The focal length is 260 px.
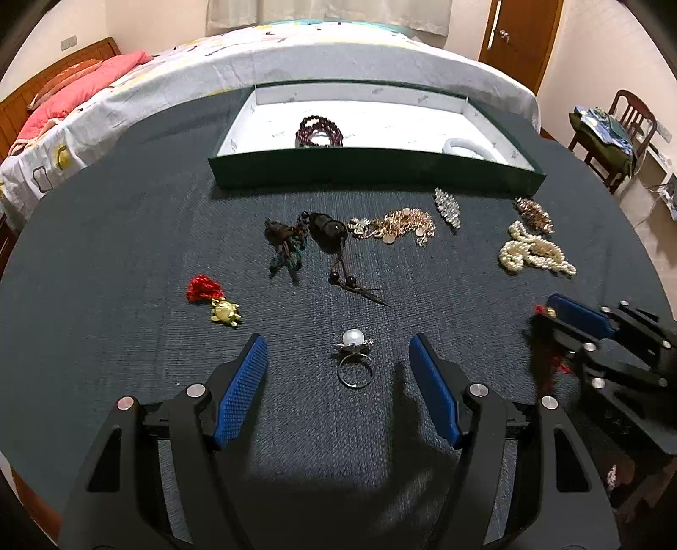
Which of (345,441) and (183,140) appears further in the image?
(183,140)

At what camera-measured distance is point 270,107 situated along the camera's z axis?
29.8cm

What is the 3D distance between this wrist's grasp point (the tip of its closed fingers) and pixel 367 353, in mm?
18

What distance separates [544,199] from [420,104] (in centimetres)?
22.6

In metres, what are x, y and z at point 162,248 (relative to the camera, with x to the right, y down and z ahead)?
(-0.133, -0.019, 0.164)

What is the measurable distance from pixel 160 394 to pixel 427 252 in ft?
0.633

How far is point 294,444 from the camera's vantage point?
0.107 meters

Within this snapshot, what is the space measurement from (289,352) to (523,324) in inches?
6.07

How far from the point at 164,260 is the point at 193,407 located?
135mm

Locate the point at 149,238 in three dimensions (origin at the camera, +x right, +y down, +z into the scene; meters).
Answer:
(-0.152, -0.028, 0.169)

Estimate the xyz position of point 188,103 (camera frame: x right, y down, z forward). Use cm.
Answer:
(-30.0, -33.8, 37.2)

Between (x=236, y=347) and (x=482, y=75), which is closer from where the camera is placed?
(x=236, y=347)

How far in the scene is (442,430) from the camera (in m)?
0.068

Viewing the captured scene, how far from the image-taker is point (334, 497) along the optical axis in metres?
0.092

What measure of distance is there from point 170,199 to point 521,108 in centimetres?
80.4

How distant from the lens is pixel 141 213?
7.24 inches

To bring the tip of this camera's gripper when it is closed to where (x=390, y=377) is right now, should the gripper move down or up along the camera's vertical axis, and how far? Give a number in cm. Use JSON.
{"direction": "down", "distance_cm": 2.0}

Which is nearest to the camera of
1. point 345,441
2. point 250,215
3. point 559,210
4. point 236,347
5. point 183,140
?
point 345,441

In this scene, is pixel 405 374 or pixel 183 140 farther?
pixel 183 140

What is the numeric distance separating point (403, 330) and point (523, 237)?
14.5cm

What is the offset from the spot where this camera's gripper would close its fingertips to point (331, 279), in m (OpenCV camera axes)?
(-0.004, -0.031, 0.026)

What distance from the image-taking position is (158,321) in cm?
13.5

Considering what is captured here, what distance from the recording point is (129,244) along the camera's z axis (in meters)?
0.165

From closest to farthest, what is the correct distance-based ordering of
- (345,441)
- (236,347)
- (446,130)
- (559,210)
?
(345,441)
(236,347)
(559,210)
(446,130)

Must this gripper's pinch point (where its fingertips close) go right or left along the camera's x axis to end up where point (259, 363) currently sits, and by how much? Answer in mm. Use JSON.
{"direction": "left", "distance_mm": 35}

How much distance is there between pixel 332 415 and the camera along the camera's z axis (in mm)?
116

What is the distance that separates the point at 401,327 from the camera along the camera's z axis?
0.470 ft
